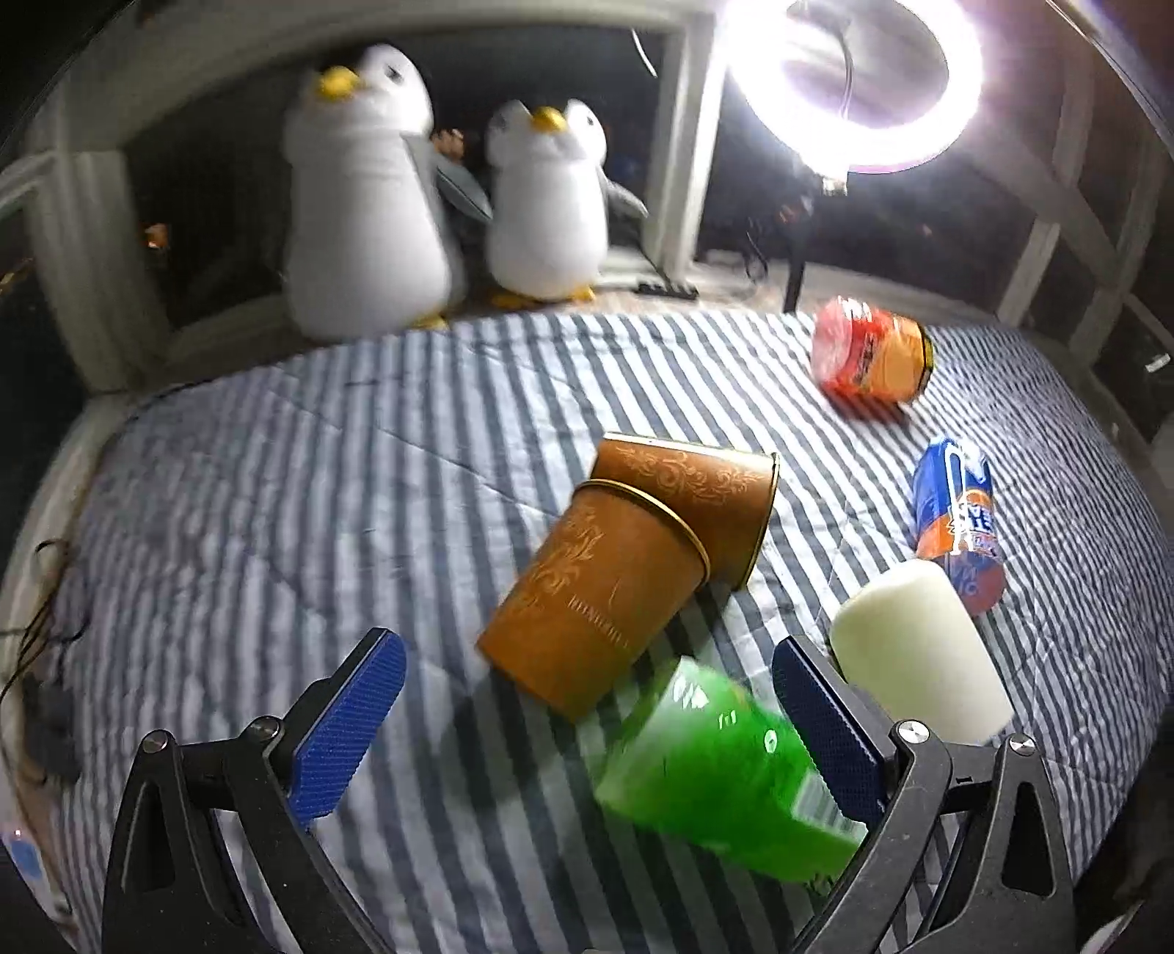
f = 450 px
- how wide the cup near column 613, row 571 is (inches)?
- The cup near column 613, row 571: about 2 in.
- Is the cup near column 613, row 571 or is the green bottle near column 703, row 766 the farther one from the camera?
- That's the cup.
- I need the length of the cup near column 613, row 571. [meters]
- Roughly 0.09 m.
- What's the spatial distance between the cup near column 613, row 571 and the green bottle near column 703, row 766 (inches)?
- 3 in
